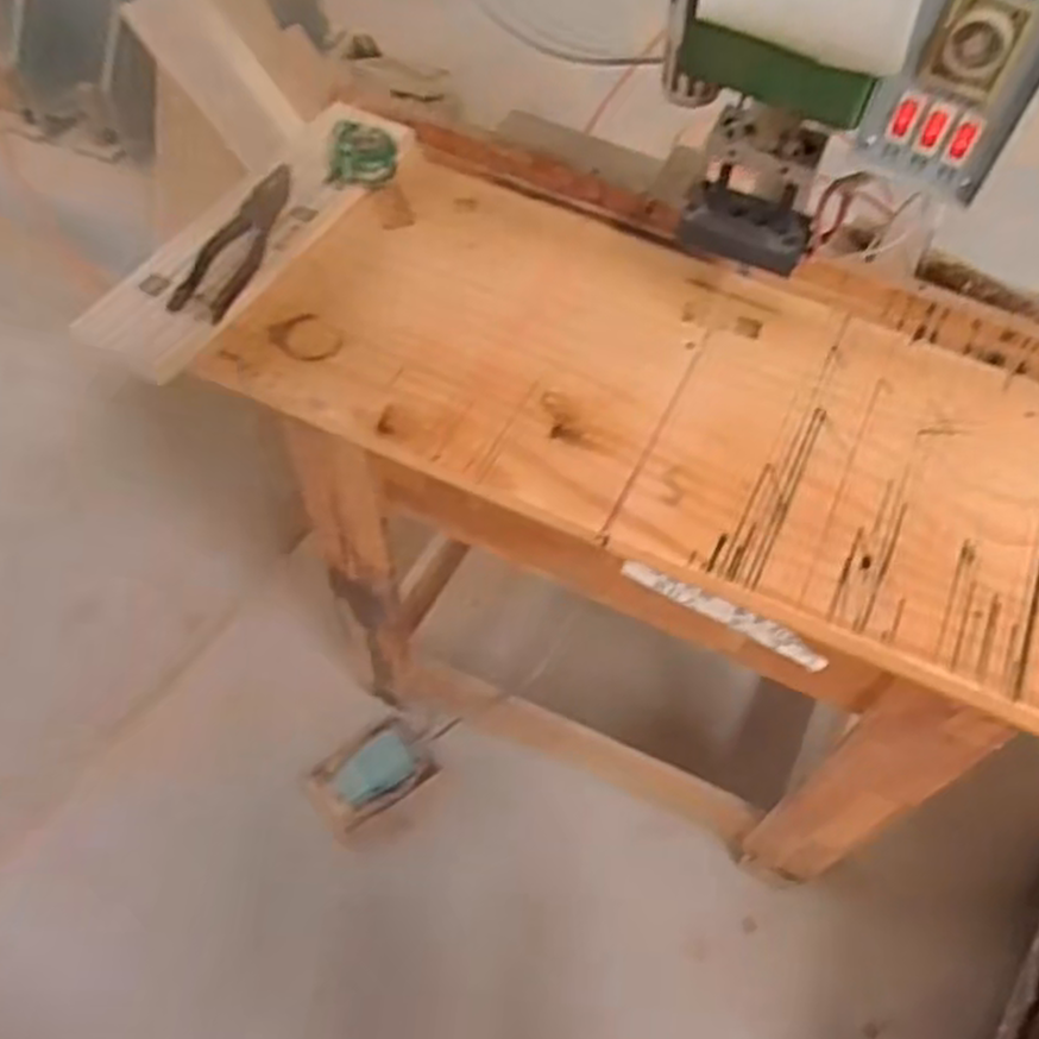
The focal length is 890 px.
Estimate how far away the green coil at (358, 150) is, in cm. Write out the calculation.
Edges: (326, 154), (400, 154)
Real span across the view ≈ 6.6 cm
Span in the image = 400 − 326 = 74 px
Distance from the camera = focal length × real span / span in the image = 890 × 6.6 / 74 = 79.4 cm
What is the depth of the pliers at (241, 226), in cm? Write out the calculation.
Edges: (283, 164), (181, 311)
Real span across the view ≈ 15.3 cm
Span in the image = √((283 − 181)² + (311 − 164)²) = 179 px
Distance from the camera = focal length × real span / span in the image = 890 × 15.3 / 179 = 76.1 cm
